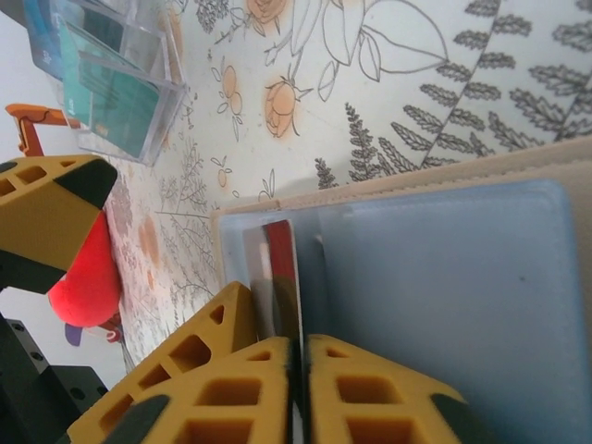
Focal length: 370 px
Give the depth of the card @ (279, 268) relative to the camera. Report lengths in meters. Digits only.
0.100
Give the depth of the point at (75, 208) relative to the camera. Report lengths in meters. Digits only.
0.170
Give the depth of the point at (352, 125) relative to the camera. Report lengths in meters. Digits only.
0.092
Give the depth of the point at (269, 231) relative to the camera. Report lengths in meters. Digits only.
0.106
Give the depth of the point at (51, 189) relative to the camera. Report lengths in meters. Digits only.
0.155
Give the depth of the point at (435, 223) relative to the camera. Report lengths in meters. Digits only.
0.074
